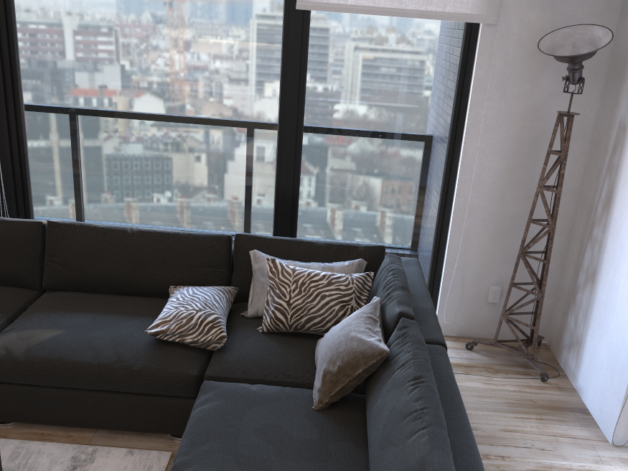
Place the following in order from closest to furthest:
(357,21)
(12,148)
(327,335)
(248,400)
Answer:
(248,400), (327,335), (357,21), (12,148)

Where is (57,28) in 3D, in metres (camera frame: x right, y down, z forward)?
(-1.38, -1.11, 3.47)

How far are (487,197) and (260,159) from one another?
1.31 meters

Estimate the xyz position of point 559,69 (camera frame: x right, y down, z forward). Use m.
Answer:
(1.28, -0.87, 3.36)

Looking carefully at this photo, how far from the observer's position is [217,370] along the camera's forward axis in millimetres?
2653

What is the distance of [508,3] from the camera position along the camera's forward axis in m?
3.27

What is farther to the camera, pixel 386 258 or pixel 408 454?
pixel 386 258

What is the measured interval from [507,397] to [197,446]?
1780mm

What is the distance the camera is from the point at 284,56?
136 inches

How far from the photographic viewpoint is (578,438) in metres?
2.96

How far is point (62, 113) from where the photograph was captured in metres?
3.61

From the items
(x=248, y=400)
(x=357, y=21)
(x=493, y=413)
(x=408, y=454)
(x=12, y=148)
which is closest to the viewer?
(x=408, y=454)

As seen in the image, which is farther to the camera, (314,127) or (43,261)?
(314,127)

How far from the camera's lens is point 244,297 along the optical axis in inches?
128

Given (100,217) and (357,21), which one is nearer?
(357,21)

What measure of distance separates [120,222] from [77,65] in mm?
910

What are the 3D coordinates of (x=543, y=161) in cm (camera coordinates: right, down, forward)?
(126, -41, 351)

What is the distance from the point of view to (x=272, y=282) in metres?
2.95

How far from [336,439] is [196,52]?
7.34 feet

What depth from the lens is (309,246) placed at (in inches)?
127

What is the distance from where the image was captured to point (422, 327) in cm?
264

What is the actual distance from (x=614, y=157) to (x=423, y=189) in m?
1.00

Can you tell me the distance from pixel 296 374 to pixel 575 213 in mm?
1950
